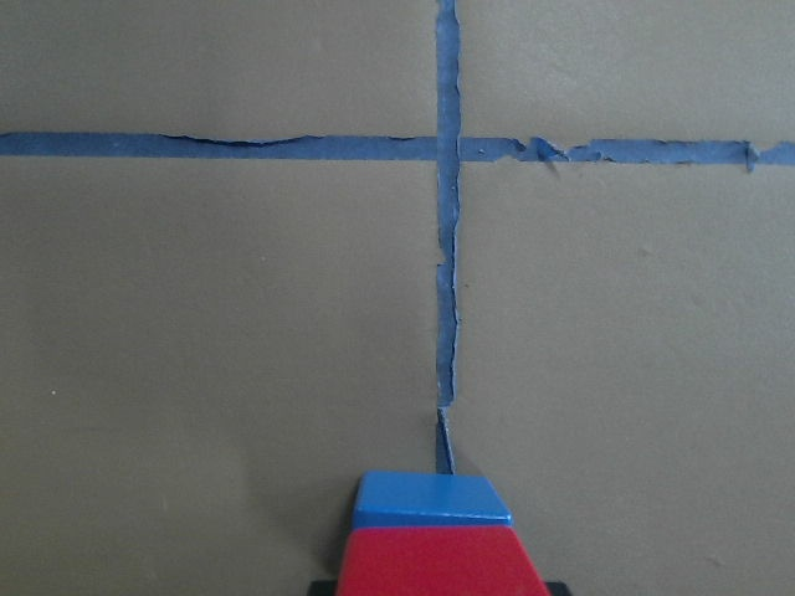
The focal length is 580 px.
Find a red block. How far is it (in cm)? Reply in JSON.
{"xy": [473, 559], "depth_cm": 15.7}
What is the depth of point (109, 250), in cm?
23.3
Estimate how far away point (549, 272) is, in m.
0.237
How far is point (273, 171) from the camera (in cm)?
23.6
